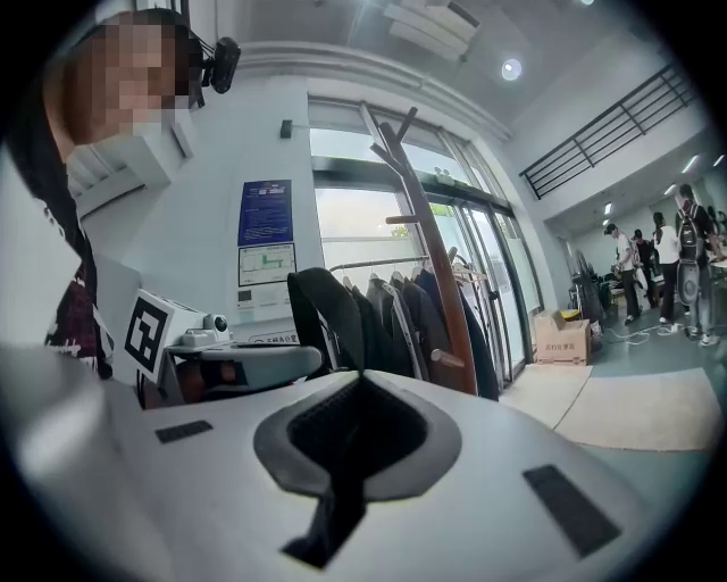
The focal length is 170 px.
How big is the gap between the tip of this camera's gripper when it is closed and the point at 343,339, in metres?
0.02

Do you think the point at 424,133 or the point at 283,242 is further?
the point at 424,133

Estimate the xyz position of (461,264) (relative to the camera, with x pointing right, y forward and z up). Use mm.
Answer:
(676, 1076, 167)

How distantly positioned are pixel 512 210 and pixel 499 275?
1904 millimetres

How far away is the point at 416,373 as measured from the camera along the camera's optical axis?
59.7cm

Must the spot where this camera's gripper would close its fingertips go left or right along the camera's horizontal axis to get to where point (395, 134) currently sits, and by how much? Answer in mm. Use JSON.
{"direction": "right", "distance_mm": 88}

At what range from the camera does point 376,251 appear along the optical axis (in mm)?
1437

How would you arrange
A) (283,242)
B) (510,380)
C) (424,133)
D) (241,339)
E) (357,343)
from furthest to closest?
(424,133) > (510,380) > (283,242) > (241,339) > (357,343)

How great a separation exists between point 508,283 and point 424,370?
234.9 centimetres

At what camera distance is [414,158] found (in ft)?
6.82

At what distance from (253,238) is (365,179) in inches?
48.41

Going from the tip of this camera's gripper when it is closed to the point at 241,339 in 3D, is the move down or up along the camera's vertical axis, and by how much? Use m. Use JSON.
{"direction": "down", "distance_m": 0.191}

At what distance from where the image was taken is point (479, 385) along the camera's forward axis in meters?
0.65

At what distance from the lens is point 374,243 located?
1451 mm

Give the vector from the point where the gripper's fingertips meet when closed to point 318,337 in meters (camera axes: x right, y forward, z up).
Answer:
(-0.034, 0.044, 0.009)

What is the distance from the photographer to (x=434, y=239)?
0.30 metres

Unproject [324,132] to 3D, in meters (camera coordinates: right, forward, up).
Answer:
(-0.474, 1.634, 1.906)

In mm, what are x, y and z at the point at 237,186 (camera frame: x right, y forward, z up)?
(-767, 820, 623)

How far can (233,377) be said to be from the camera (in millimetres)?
110

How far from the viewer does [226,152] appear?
0.84m

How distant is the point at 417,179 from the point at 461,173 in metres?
3.30

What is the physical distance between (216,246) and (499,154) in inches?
204.30

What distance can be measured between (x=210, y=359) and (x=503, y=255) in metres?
3.05

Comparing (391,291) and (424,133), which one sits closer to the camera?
(391,291)

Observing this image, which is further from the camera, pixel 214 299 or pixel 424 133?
pixel 424 133

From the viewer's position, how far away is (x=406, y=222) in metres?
0.34

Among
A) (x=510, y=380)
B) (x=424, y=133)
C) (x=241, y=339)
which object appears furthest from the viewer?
(x=424, y=133)
